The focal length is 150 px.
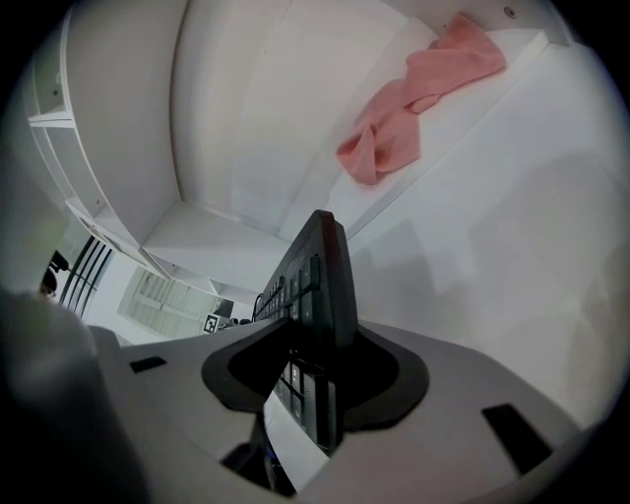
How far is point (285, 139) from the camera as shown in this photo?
26.5 cm

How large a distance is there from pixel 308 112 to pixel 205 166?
0.331 meters

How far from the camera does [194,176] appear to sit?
0.369 m

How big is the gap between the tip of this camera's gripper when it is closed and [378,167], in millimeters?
168

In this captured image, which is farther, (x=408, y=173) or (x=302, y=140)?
(x=302, y=140)

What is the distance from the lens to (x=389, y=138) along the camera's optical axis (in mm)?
129

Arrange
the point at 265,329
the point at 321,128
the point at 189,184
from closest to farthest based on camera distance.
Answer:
the point at 265,329 < the point at 321,128 < the point at 189,184

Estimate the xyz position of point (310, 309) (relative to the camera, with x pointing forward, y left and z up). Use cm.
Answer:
(8.2, 0.3, -3.4)

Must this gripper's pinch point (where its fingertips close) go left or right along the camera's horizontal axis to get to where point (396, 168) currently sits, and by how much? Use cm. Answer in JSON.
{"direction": "right", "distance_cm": 9.0}

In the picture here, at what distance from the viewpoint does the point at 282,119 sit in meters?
0.231

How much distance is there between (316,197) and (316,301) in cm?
33.4

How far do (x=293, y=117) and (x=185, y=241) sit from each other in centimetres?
46.8

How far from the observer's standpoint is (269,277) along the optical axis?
18.28 inches

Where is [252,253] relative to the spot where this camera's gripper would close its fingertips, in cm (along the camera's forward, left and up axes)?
(37.0, 20.6, 4.5)

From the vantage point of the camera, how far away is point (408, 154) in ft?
0.394

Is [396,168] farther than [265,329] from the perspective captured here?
Yes

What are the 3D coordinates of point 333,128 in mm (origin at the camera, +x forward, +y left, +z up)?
(231, -31, 228)

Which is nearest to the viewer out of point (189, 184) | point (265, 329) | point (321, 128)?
point (265, 329)

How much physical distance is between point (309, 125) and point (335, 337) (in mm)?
328

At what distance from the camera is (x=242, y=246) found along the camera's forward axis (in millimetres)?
472

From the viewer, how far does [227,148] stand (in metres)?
0.292

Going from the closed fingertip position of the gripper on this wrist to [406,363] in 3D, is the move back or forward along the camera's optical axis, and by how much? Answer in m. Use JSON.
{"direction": "back", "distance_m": 0.060}

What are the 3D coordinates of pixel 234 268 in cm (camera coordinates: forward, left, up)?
(42.9, 25.3, -5.3)

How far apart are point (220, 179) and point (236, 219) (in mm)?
164

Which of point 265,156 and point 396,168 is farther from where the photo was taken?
point 265,156

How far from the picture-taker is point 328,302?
7.7cm

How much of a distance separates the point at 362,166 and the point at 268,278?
0.414 m
